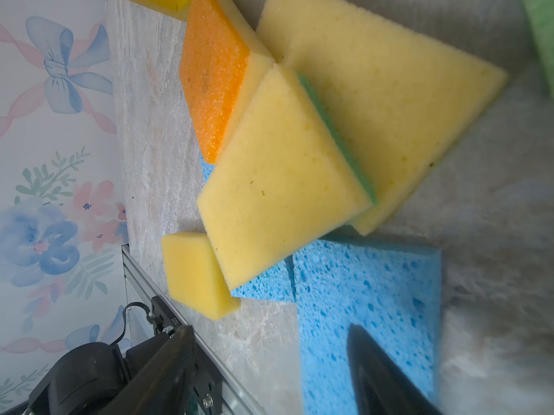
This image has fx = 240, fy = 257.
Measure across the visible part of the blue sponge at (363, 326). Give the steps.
Actual size ≈ 7.8 cm
Edges: (298, 328), (439, 324)
Size in pixels = √((439 - 298)² + (328 - 324)²) = 141 px
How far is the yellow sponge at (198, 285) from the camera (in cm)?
24.0
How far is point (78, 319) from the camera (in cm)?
52.2
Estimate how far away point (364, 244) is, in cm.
11.7
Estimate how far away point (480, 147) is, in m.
0.091
